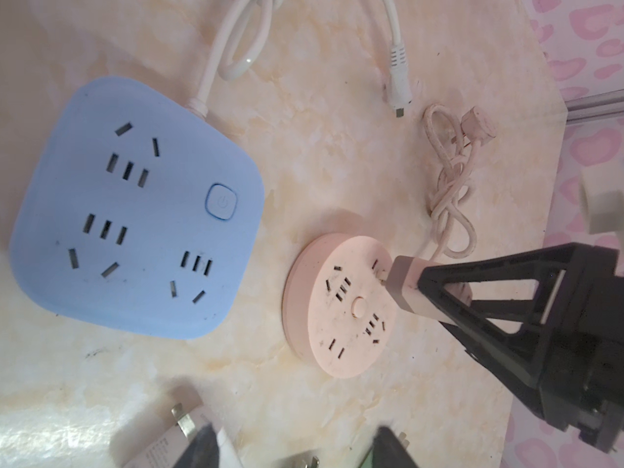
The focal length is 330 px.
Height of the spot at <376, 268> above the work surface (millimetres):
27
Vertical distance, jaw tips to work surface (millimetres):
116
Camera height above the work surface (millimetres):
185
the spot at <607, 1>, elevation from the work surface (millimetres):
71
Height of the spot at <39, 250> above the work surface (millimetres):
31
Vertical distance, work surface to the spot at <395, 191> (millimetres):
0
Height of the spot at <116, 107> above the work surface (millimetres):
31
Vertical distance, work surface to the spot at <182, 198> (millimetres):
30
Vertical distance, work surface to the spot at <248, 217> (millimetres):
29
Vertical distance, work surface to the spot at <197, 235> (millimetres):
30
